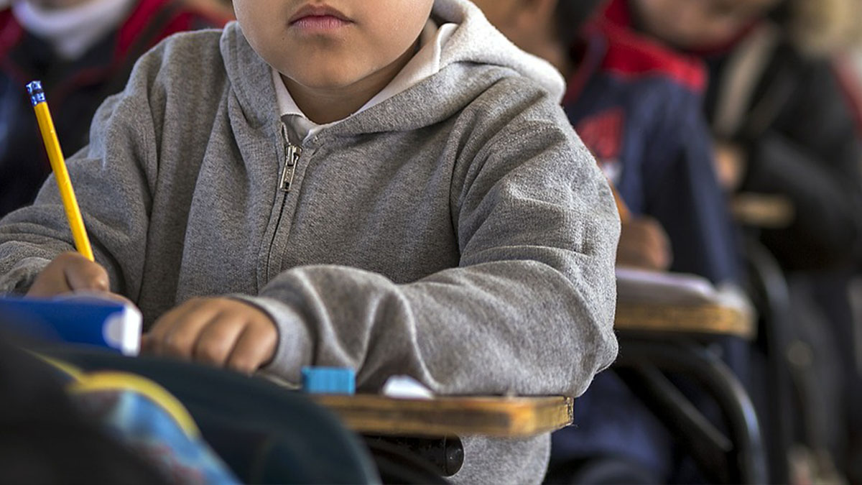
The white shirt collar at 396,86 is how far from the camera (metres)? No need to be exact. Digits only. 1.6
